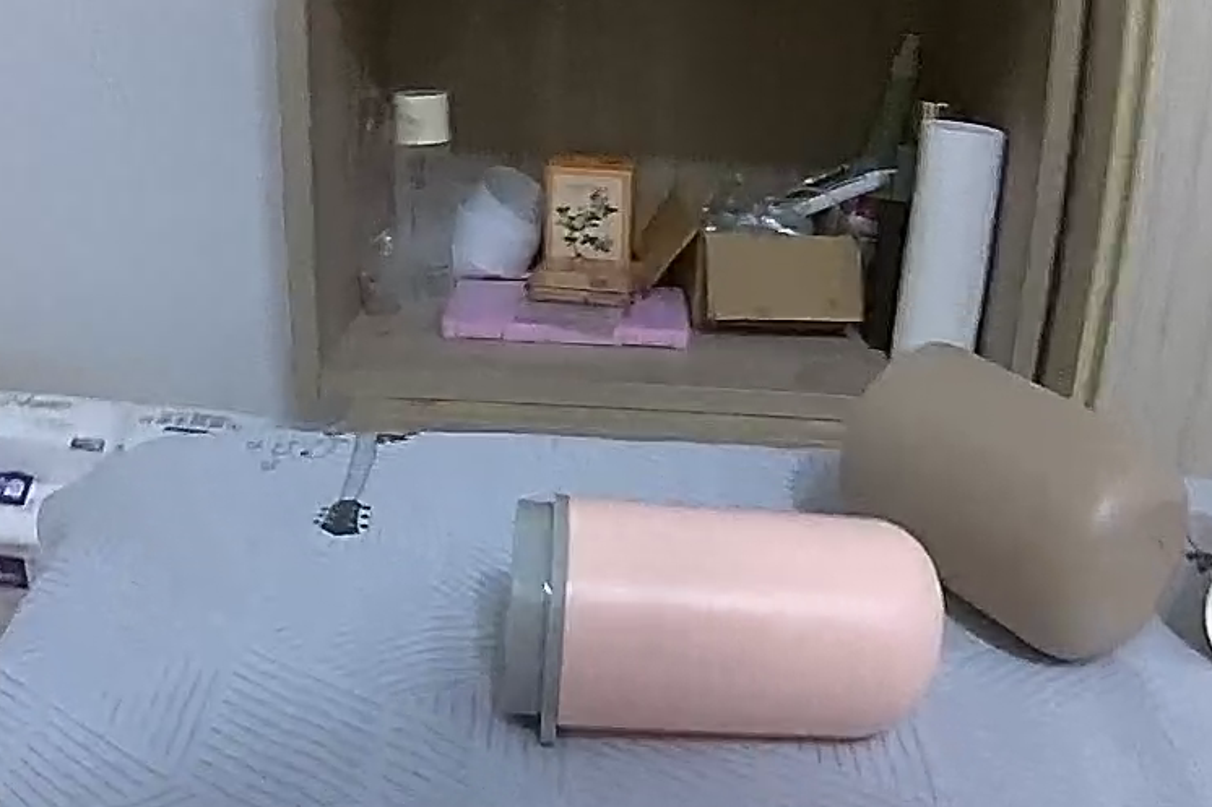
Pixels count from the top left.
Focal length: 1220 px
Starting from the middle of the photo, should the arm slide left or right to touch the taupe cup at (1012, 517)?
right

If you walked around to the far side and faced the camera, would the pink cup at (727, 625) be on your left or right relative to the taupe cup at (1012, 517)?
right

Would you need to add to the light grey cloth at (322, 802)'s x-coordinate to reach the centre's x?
yes

